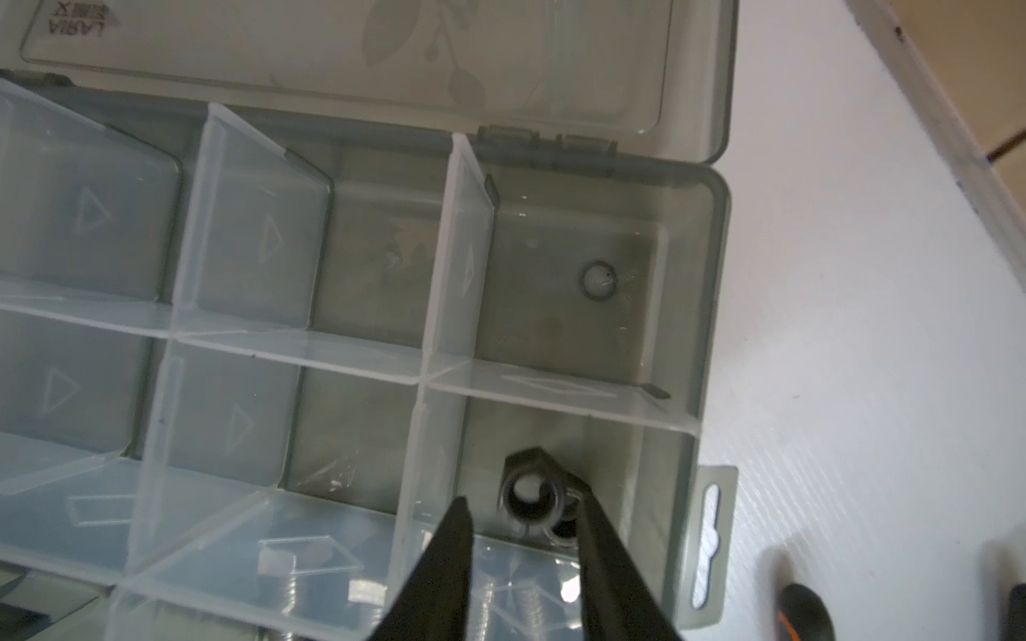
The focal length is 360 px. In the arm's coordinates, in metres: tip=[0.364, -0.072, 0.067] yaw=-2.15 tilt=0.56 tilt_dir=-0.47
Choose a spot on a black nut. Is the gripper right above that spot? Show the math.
Black nut: pixel (534, 482)
Spot straight below the gripper: (528, 463)
Gap right in the picture ~ 0.002 m
Gap up in the picture ~ -0.007 m
Picture right, in the arm's axes = (cos(yaw), sin(yaw)) = (cos(-2.15), sin(-2.15)) = (-0.547, -0.837)
Picture up, in the arm's axes = (-sin(yaw), cos(yaw)) = (0.837, -0.547)
Move = gap right * picture right + gap up * picture up = 0.002 * (-0.547, -0.837) + (-0.007) * (0.837, -0.547) = (-0.007, 0.002) m
Target = tip + move = (0.364, -0.072) + (-0.007, 0.002) = (0.357, -0.070) m
Length of the move = sqrt((-0.007)**2 + 0.002**2) = 0.007 m
Lined up (within 0.02 m)? 0.007 < 0.02, so yes
